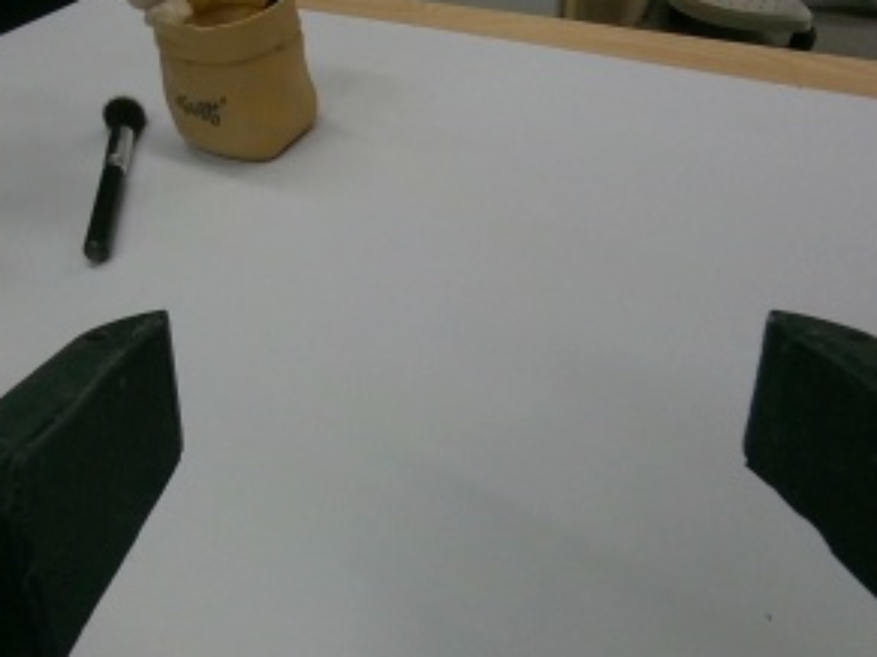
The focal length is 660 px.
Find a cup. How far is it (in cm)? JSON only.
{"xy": [233, 73], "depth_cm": 33.1}
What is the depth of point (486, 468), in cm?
21.2
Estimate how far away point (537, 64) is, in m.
0.418
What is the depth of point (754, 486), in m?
0.197
